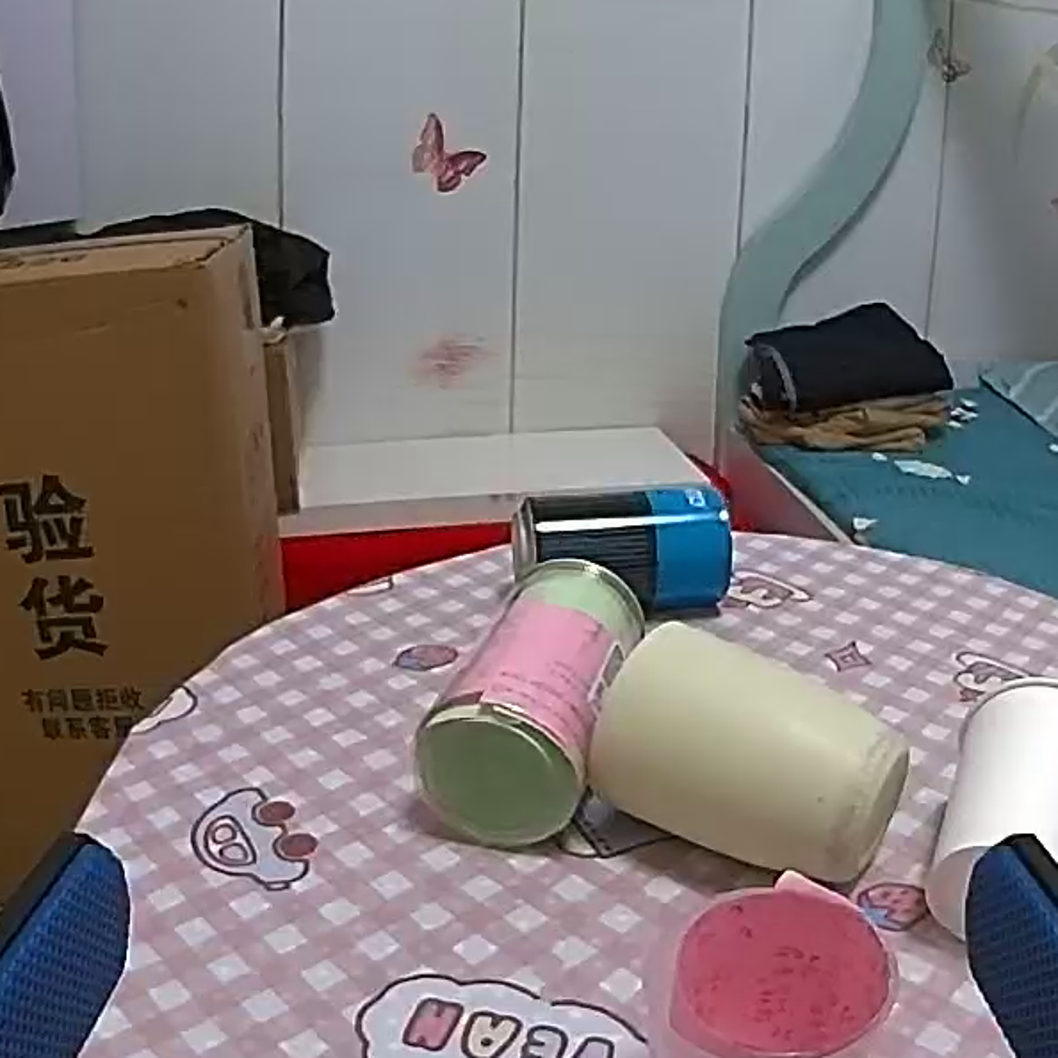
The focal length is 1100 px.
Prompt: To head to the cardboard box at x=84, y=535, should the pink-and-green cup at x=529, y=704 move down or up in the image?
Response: Up

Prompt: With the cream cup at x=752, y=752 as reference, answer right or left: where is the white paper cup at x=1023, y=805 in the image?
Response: Right

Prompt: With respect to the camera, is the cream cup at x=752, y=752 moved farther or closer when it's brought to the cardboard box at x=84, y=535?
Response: Farther

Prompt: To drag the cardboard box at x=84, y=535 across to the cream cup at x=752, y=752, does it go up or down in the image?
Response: Down

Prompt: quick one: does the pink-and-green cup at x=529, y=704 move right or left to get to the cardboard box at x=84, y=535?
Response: Left

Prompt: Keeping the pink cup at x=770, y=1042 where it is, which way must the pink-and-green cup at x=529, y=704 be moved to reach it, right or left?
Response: Right

